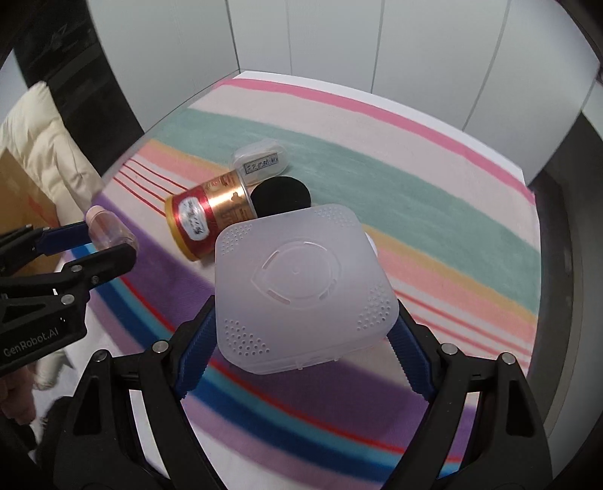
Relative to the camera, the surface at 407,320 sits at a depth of 8.8 centimetres.
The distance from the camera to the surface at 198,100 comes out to 31.7 centimetres.
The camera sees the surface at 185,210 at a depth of 14.7 centimetres.
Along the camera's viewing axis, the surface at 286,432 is 12.3 centimetres out.
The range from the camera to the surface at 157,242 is 19.5 centimetres.
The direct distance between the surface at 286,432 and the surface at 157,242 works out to 20.1 centimetres.
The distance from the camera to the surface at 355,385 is 13.8 centimetres.
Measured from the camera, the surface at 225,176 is 16.0 centimetres away.
